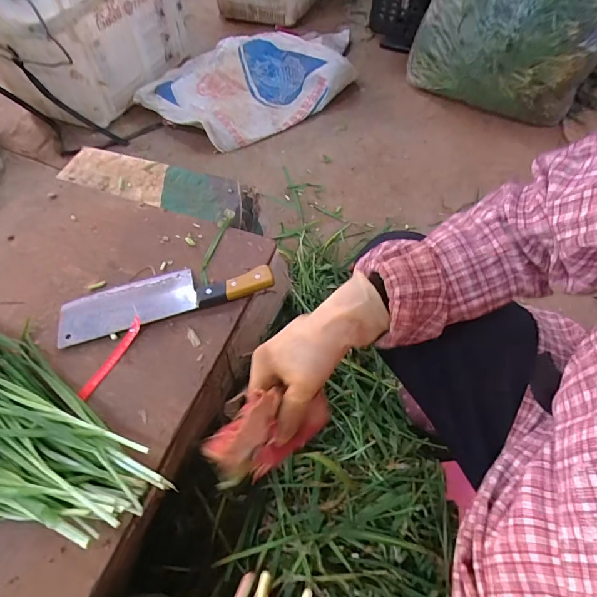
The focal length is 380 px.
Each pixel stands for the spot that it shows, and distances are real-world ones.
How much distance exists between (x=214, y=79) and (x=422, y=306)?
4.108ft

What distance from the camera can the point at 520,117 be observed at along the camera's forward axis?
3.763 ft

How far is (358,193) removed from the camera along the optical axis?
1085 millimetres

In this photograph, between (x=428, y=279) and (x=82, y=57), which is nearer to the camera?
(x=428, y=279)

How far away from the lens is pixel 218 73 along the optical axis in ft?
4.178

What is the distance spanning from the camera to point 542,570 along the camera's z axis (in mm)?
253

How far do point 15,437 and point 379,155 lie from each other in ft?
3.602

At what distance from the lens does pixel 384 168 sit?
1.124m

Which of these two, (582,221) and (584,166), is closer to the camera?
(582,221)

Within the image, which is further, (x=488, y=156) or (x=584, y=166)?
(x=488, y=156)

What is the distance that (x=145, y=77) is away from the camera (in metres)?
1.331

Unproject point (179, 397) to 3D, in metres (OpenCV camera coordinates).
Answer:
(-0.133, 0.110, 0.420)

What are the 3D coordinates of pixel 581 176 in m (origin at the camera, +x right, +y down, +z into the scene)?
(0.216, -0.093, 0.287)

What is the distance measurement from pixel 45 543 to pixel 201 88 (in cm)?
130.3

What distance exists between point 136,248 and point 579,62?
124.4 centimetres

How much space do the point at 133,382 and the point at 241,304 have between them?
15.3 cm

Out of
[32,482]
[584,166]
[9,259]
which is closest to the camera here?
[584,166]

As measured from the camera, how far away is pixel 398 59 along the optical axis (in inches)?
56.78

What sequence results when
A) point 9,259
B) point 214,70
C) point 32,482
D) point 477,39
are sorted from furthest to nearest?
point 214,70 → point 477,39 → point 9,259 → point 32,482

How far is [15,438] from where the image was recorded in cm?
36.6

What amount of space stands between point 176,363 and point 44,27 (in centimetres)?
105.6

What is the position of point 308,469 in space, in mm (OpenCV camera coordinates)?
(15, 258, 567)

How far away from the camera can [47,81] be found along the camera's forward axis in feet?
3.785
